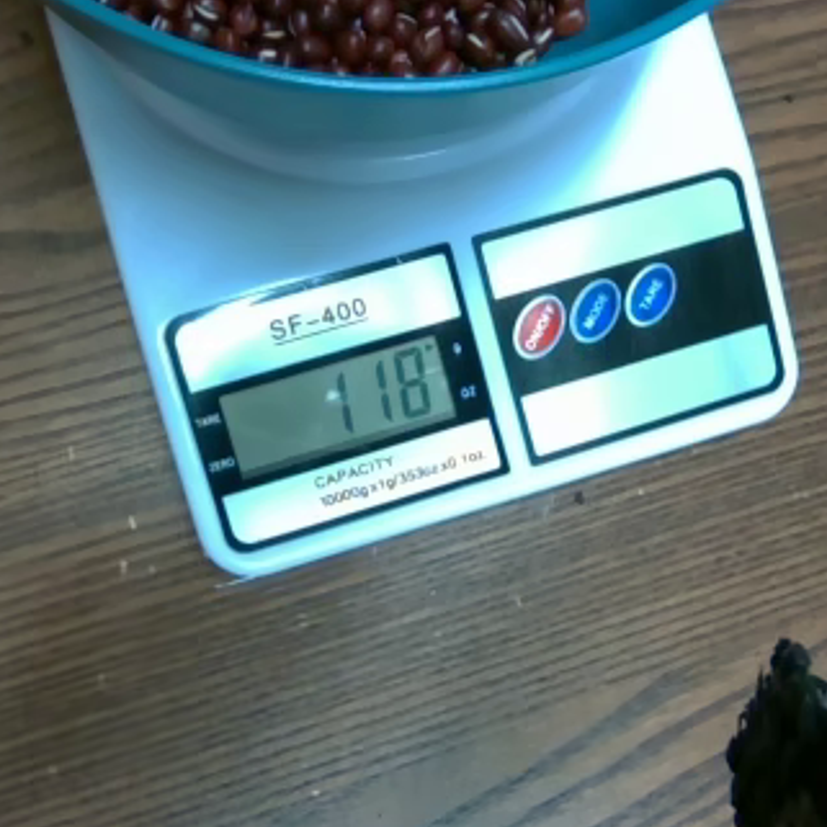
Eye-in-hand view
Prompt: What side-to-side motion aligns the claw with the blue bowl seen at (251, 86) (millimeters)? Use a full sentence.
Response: Laterally, the blue bowl seen at (251, 86) lies away from the gripper tips by 15 mm to the left.

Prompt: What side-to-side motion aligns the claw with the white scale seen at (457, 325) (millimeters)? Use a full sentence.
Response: Laterally, the white scale seen at (457, 325) lies away from the gripper tips by 22 mm to the right.

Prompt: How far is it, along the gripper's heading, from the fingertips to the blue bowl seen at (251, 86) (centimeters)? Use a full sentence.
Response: For the fingertips to be even with the blue bowl seen at (251, 86), the arm must advance 5.2 cm.

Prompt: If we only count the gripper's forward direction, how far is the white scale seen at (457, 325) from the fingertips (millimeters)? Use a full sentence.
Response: Measured along the approach axis, the fingertips are short of the white scale seen at (457, 325) by 115 mm.

